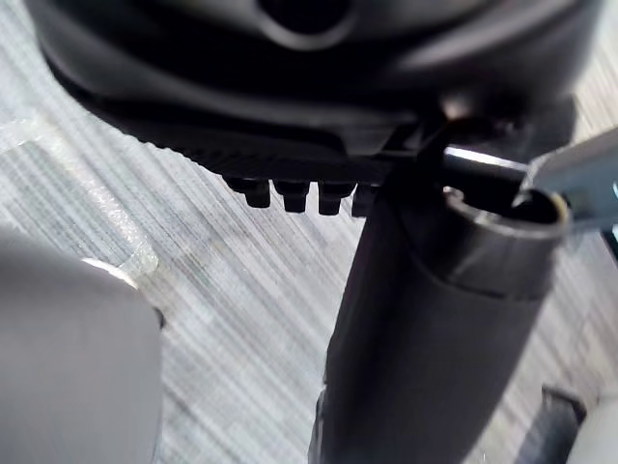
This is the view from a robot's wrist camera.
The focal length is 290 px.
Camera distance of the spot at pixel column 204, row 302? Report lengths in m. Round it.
0.54 m

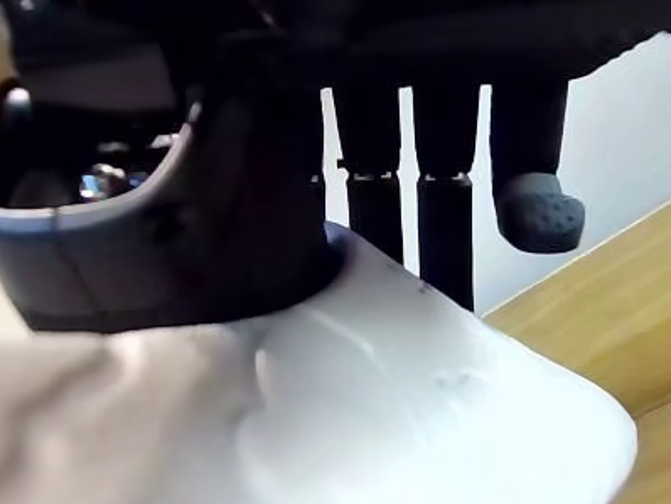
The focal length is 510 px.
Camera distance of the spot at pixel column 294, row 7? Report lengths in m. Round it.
0.06 m

